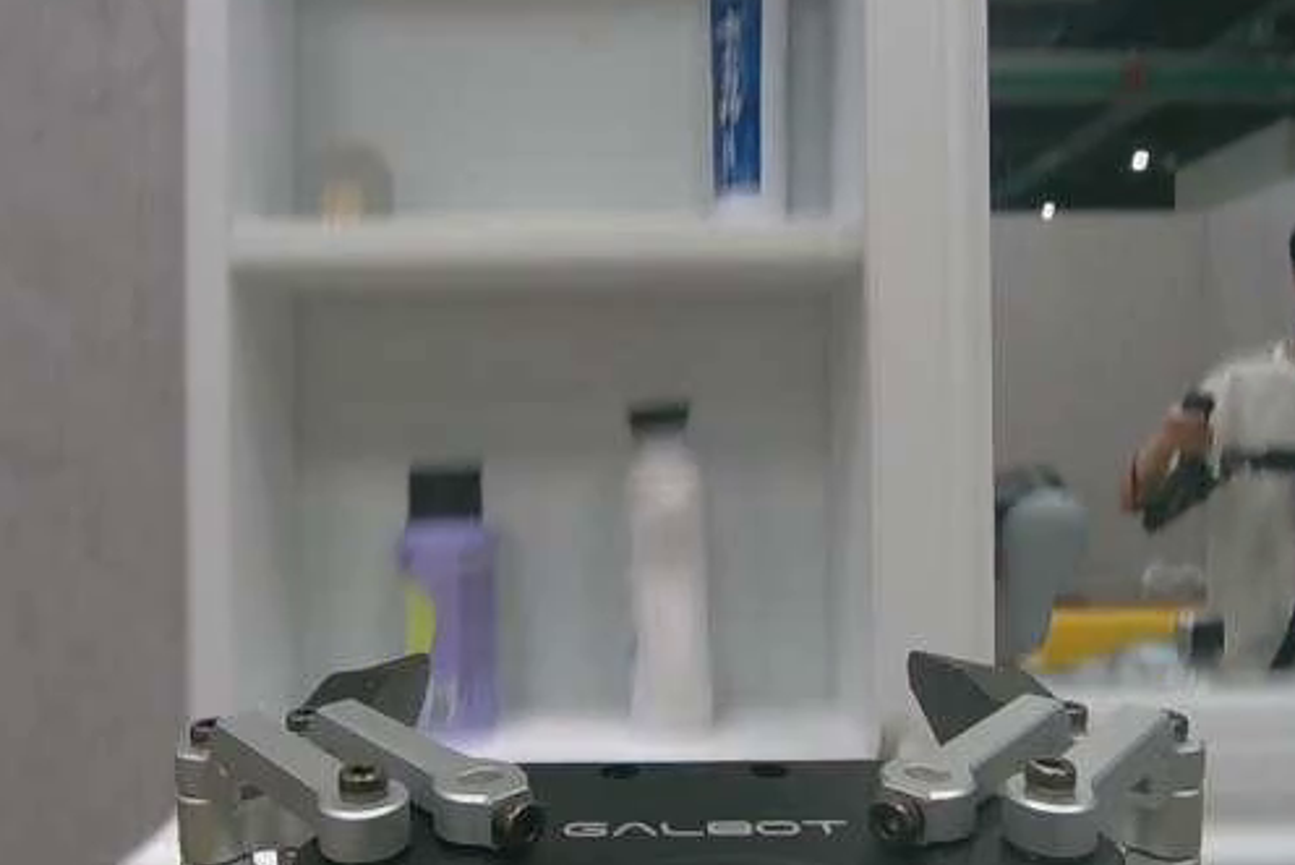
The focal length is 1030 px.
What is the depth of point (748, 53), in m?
0.488
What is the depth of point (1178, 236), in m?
0.456
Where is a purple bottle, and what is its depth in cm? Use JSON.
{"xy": [447, 594], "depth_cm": 45.3}
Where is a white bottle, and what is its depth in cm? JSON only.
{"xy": [669, 568], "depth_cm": 45.9}
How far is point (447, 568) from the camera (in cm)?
45.4
